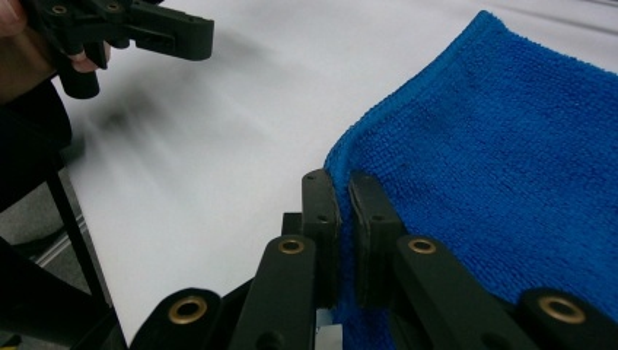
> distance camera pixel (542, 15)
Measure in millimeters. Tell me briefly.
Pixel (542, 15) is at a depth of 181 millimeters.
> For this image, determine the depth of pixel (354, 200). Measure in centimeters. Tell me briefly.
Along the camera's viewing axis, pixel (354, 200) is 8.9 centimeters out.
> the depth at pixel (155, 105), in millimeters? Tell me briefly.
In camera coordinates, pixel (155, 105) has a depth of 255 millimeters.
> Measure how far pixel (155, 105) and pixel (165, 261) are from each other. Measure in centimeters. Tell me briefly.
Measured in 3D, the distance from pixel (155, 105) to pixel (165, 261) is 14.0 centimeters.
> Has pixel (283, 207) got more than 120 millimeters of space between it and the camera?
yes
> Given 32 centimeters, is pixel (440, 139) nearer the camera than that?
yes
